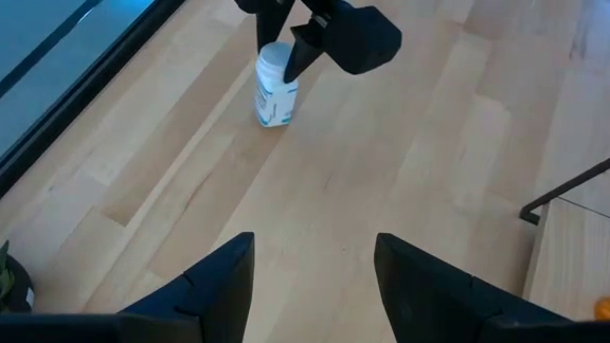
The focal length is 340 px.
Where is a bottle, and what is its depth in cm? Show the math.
Pixel: (276, 93)
Edge pixels: (275, 125), (277, 42)
Apparent size = √((277 - 275)² + (125 - 42)²) = 83 px
True size ≈ 9.3 cm
Depth = focal length × true size / apparent size = 340 × 9.3 / 83 = 38.1 cm
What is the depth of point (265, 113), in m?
0.39
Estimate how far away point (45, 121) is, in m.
0.41
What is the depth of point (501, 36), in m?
0.48
